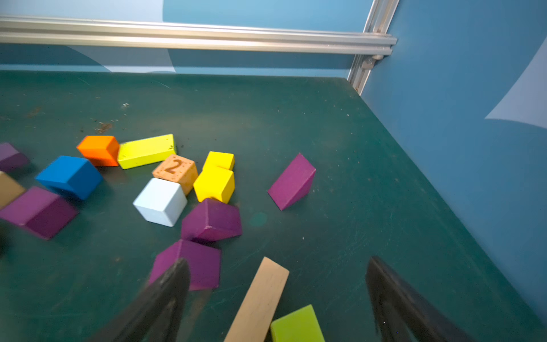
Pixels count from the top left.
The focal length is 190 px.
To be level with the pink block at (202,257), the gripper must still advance 2.0 in.
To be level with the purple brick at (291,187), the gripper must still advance 4.7 in.
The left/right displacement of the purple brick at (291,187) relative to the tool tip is 0.8 in right.
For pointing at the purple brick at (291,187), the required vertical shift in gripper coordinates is down.
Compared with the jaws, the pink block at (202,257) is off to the left.
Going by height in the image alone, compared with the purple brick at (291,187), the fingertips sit lower.
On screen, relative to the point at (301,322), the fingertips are higher.
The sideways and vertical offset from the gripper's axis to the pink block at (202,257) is 2.4 in left and 2.1 in down.
